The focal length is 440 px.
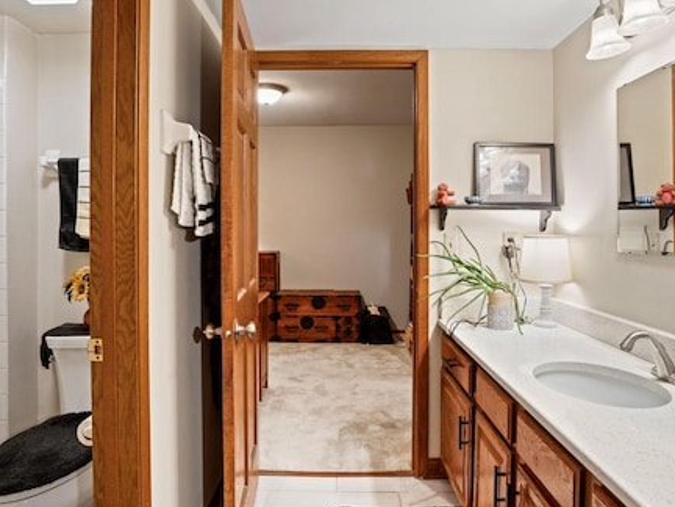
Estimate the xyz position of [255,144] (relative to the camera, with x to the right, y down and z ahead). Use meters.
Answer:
(-0.40, -0.53, 2.12)

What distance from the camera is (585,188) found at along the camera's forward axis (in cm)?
200

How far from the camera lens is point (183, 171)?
1486 mm

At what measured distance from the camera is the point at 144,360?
126 cm

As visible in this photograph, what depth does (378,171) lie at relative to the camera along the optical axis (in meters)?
5.19

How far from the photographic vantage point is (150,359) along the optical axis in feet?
4.33

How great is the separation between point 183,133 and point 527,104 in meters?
1.77

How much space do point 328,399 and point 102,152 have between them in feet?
8.52

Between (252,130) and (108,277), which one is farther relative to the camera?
(252,130)

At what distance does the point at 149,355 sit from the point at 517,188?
1885 mm

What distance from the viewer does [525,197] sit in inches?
88.9

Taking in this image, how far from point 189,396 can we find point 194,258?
54 cm

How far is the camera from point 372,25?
6.49ft

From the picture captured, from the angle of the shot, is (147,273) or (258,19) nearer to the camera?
(147,273)

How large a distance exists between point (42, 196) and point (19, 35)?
789mm

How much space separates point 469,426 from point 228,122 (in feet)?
4.81

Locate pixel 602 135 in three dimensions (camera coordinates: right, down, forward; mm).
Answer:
(1136, -509, 1860)

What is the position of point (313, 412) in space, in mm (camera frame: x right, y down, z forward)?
(-170, 1096, 3095)

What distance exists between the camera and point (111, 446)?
4.06 ft

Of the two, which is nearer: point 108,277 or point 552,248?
point 108,277

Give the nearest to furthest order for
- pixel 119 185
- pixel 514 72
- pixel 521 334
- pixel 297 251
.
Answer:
pixel 119 185, pixel 521 334, pixel 514 72, pixel 297 251

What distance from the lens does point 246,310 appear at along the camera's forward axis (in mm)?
1803

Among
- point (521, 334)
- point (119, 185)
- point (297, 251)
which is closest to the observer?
point (119, 185)
